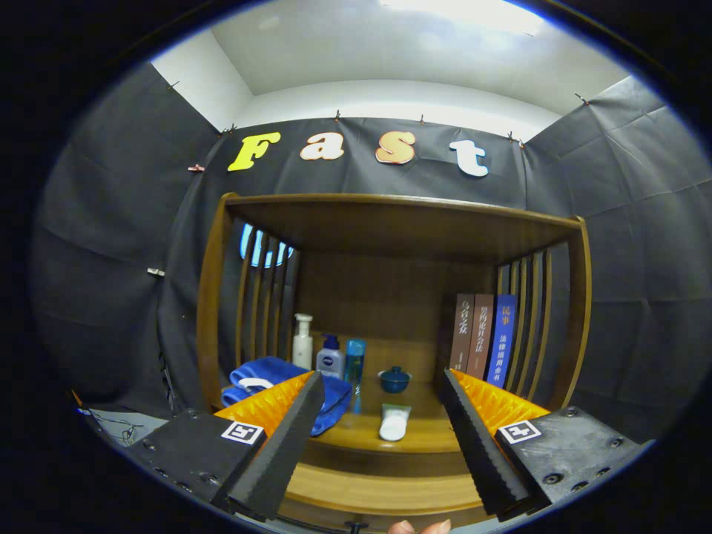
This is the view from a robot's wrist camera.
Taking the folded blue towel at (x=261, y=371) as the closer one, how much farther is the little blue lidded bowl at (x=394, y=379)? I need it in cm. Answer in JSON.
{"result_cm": 9.9}
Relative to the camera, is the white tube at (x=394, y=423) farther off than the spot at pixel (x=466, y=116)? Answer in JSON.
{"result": false}
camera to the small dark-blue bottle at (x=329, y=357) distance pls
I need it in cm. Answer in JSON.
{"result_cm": 48.9}
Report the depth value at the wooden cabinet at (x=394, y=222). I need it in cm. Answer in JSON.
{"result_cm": 35.7}
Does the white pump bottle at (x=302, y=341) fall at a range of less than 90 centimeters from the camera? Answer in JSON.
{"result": true}
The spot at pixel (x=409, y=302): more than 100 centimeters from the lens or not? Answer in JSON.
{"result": false}
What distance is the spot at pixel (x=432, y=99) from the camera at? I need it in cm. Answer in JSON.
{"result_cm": 123.9}
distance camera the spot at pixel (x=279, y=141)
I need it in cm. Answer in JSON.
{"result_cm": 119.4}
